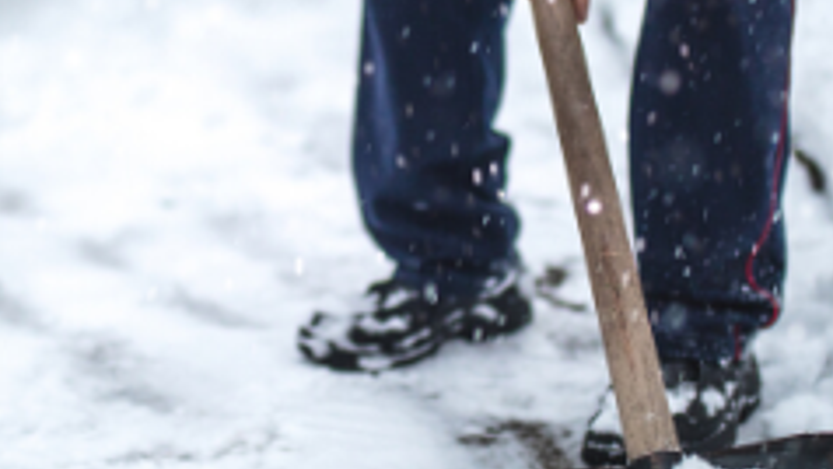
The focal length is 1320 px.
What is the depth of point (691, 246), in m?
1.33
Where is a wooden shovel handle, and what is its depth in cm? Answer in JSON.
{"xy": [561, 64], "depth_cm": 121.1}
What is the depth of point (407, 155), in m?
1.53
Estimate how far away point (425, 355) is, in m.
1.56
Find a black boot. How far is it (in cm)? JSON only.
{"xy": [411, 323], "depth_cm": 156.6}
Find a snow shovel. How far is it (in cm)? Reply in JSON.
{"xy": [614, 257], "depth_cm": 118.1}
